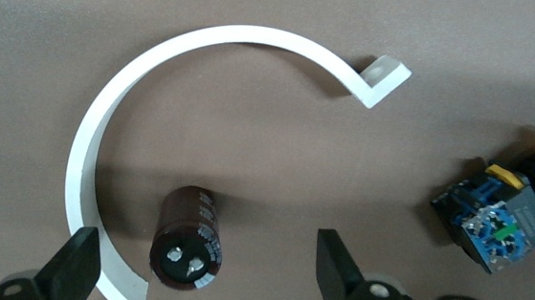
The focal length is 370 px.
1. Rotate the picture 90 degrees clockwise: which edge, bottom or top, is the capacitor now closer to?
Top.
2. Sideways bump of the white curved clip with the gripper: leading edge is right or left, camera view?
Left.
